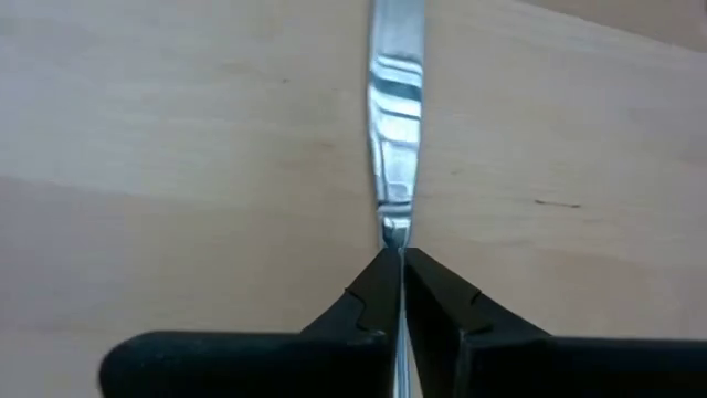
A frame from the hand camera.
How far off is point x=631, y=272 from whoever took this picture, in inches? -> 6.0 in
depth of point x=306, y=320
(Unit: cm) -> 12.9 cm
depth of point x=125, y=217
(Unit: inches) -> 4.6 in
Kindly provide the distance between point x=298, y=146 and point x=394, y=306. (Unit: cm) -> 7.2 cm
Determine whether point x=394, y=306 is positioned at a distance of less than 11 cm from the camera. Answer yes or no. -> yes
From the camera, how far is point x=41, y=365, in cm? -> 11.5 cm
